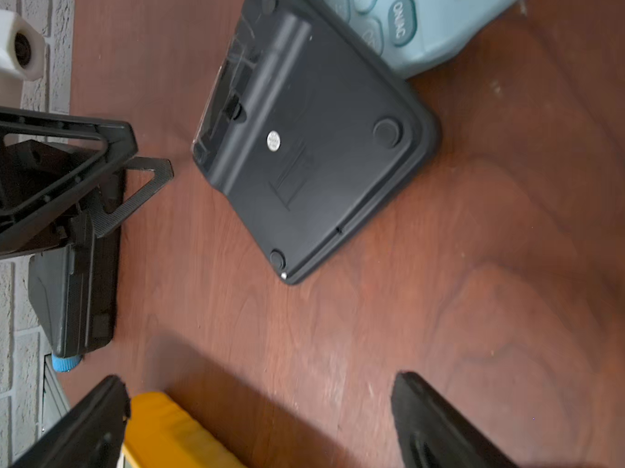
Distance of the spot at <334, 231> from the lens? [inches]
It's roughly 6.2 in from the lens.
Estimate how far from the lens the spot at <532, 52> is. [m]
0.129 m, roughly.
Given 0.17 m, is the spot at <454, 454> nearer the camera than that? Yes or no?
Yes
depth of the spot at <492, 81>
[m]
0.137 m or so.
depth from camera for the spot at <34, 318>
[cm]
Estimated at 55.1 cm.
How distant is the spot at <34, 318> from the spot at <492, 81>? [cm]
That's roughly 78.8 cm.
